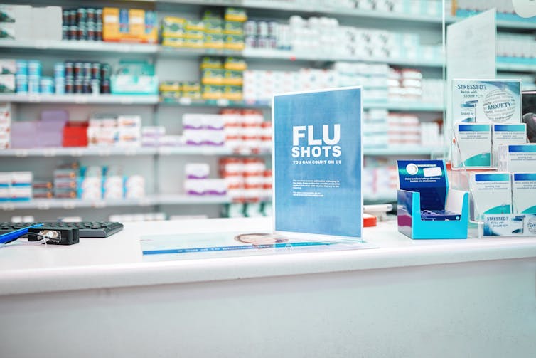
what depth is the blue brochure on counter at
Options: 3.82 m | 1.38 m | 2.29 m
1.38 m
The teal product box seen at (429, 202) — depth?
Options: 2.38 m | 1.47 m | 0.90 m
1.47 m
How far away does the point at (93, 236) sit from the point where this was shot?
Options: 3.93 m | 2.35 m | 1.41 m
1.41 m
